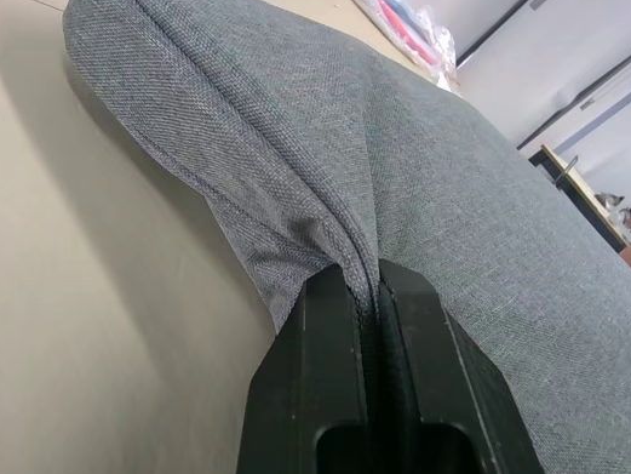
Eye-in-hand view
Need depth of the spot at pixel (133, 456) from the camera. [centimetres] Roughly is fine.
9
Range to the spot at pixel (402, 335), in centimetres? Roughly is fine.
7
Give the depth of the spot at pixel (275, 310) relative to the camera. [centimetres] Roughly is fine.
10
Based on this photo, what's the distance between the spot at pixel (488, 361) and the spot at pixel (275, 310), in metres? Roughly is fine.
0.05
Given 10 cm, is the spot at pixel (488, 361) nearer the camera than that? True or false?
True
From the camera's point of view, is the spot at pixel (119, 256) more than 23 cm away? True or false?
False
